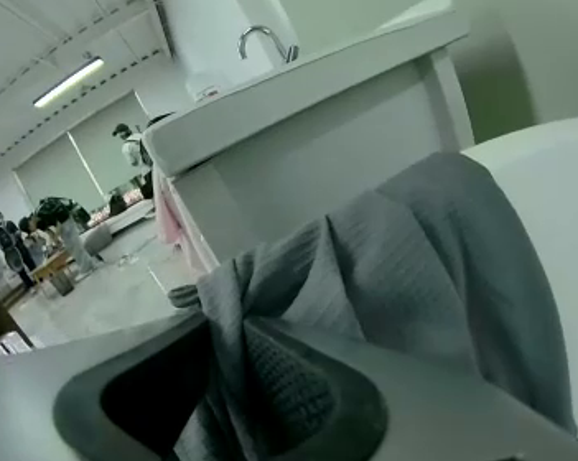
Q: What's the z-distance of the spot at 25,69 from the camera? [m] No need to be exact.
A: Approximately 1.63 m.
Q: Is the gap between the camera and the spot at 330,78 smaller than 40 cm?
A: Yes
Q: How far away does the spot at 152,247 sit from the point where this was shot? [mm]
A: 2726 mm, roughly.
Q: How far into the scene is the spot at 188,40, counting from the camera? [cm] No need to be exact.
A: Somewhere near 200 cm.
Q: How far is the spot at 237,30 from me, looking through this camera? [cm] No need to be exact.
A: Depth: 93 cm.
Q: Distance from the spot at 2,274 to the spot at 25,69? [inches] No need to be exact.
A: Around 177 in.
